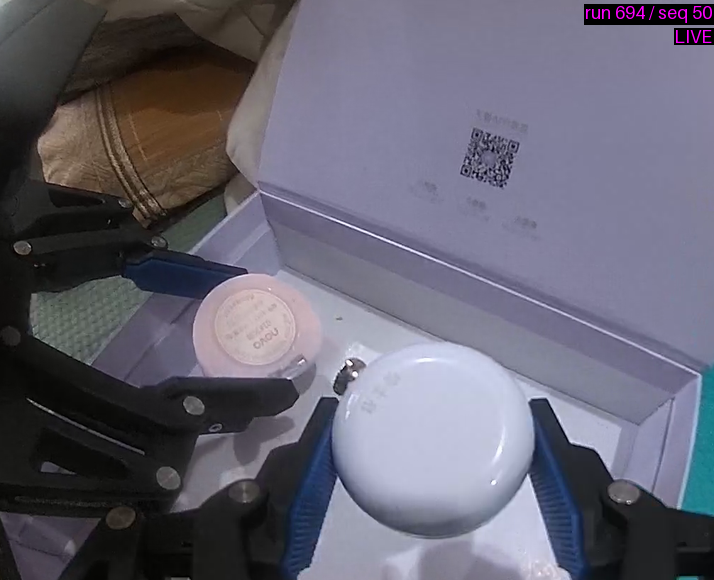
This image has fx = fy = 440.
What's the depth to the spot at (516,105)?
0.137 metres
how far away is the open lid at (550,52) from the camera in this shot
0.125 metres
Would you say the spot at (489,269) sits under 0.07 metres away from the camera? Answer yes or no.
no
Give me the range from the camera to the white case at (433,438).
0.094 metres
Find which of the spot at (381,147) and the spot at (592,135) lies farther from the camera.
the spot at (381,147)
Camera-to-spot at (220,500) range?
0.077 metres
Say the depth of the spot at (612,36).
0.112 metres
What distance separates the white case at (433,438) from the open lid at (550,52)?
0.131 metres
